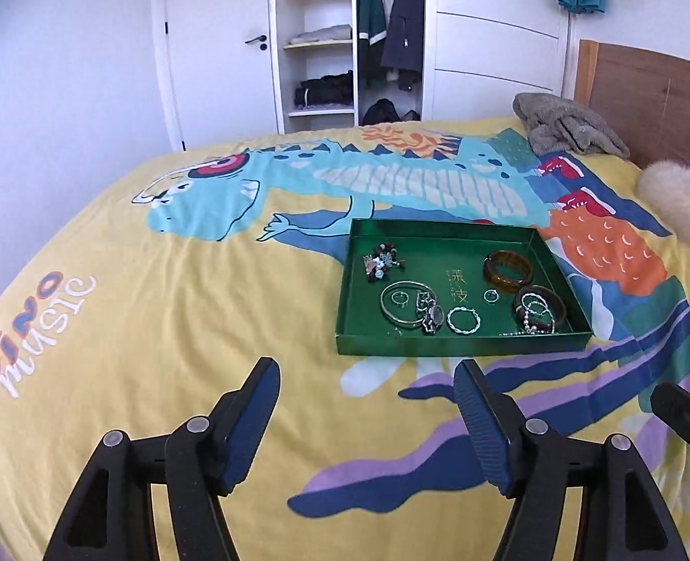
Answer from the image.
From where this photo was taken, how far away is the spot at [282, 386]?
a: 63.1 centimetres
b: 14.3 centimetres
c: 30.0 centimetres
c
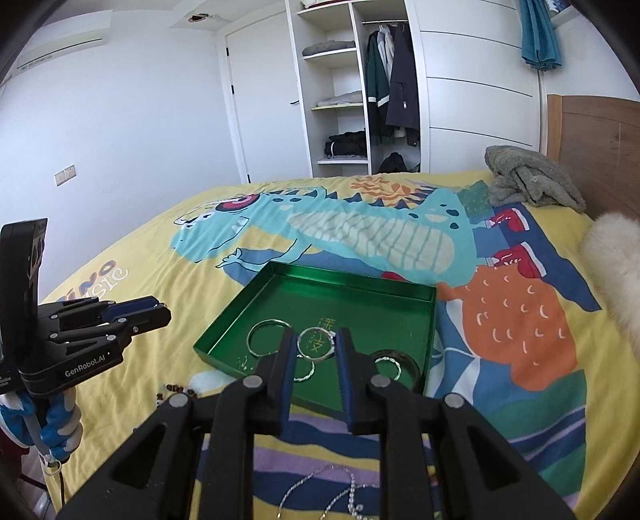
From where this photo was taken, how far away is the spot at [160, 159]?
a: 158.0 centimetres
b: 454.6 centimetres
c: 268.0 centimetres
a
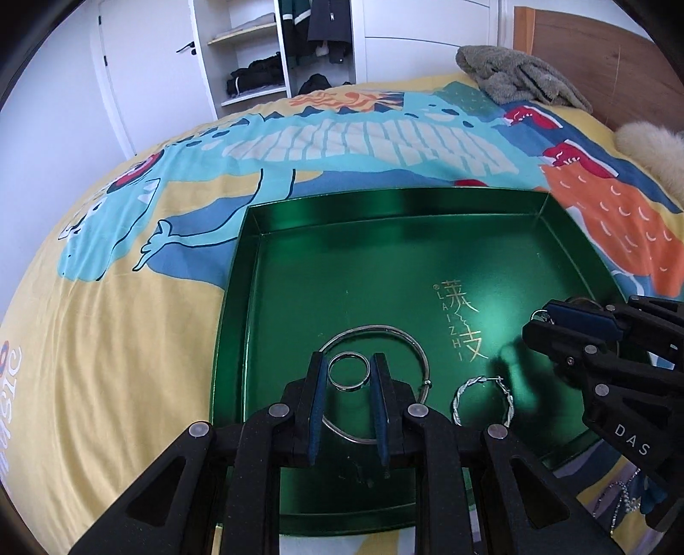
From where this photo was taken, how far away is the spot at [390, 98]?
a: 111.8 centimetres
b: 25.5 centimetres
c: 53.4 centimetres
c
